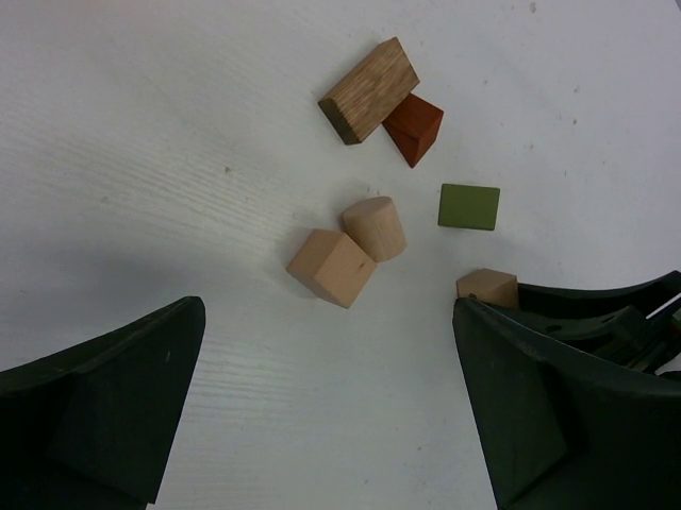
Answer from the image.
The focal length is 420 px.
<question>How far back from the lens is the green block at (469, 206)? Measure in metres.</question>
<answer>About 0.280 metres from the camera.</answer>
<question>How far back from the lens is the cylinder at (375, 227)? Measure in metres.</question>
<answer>About 0.223 metres from the camera.</answer>
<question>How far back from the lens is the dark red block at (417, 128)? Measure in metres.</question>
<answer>About 0.244 metres from the camera.</answer>
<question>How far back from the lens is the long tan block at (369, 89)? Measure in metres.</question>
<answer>About 0.224 metres from the camera.</answer>
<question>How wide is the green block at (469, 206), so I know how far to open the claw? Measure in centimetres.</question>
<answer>That'd be about 3.9 centimetres.</answer>
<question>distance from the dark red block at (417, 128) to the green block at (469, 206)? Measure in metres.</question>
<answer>The distance is about 0.069 metres.</answer>
